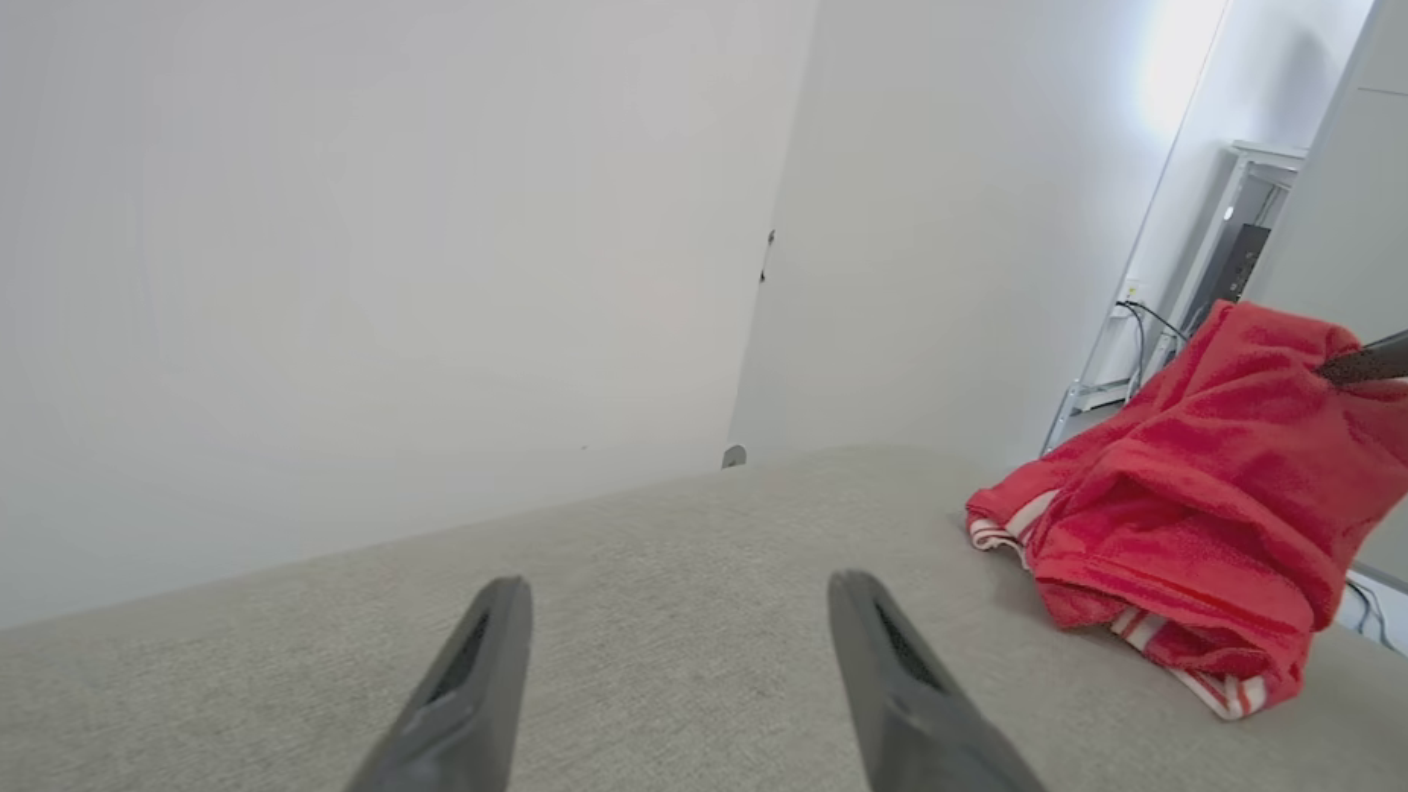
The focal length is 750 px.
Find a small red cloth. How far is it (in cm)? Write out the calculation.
Pixel: (1185, 522)
Endpoints: (1112, 628), (1320, 323)
Span in the image = √((1320 - 1112)² + (628 - 323)²) = 369 px
True span ≈ 18.1 cm
Depth = focal length · true span / span in the image = 750 · 18.1 / 369 = 36.8 cm
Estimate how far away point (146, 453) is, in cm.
39.3
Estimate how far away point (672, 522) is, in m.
0.37
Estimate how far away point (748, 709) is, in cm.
25.7
